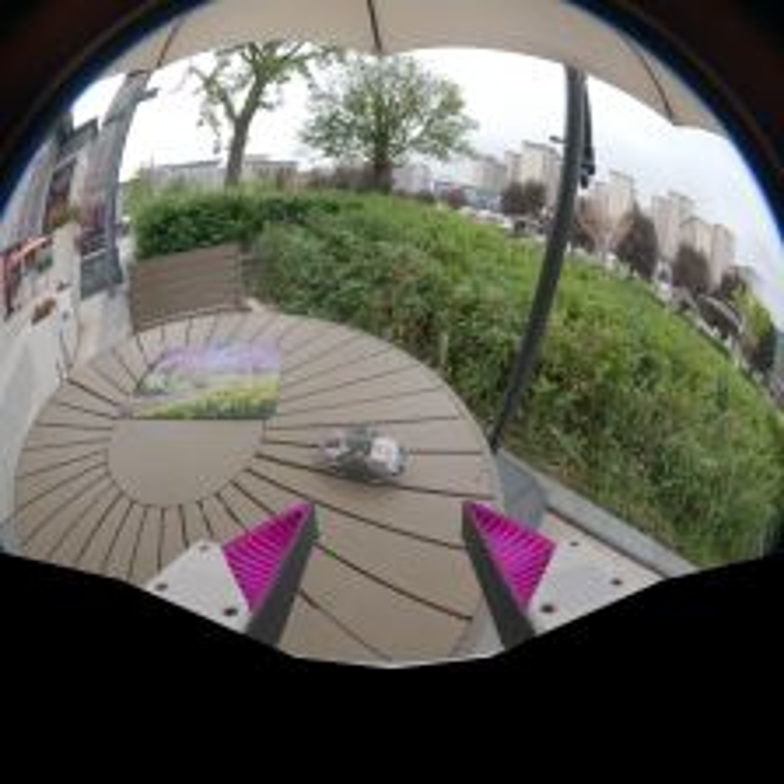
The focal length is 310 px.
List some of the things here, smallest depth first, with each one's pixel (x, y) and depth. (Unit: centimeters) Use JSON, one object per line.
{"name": "colorful flower field placemat", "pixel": [232, 379], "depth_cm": 44.4}
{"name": "brown slatted chair", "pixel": [194, 281], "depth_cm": 95.4}
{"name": "green hedge", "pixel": [173, 222], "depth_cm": 228.8}

